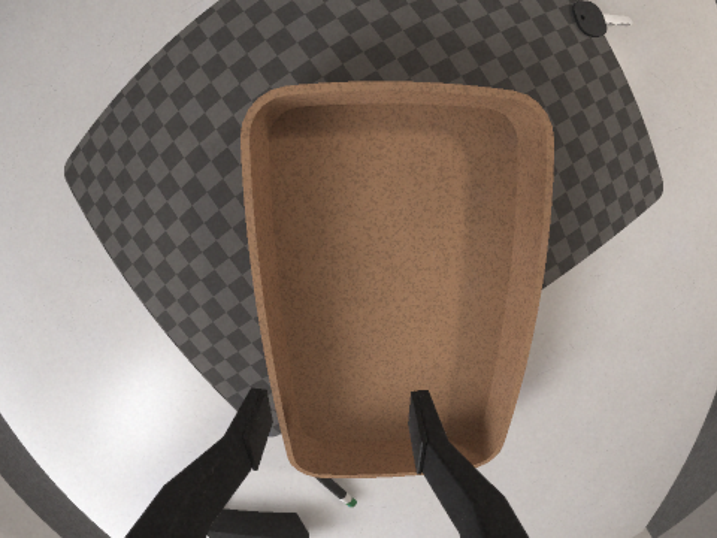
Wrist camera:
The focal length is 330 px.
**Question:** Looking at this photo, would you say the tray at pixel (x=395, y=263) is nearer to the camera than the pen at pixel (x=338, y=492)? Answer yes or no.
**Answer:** yes

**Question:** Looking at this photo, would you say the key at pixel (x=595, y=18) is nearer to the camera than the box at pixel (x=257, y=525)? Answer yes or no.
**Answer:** yes

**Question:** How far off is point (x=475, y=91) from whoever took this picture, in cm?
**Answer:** Looks like 13.4 cm.

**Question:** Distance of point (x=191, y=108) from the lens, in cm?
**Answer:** The camera is 16.9 cm from point (x=191, y=108).

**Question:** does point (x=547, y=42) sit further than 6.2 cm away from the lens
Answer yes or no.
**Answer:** yes

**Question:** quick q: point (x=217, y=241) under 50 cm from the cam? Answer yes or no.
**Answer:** yes

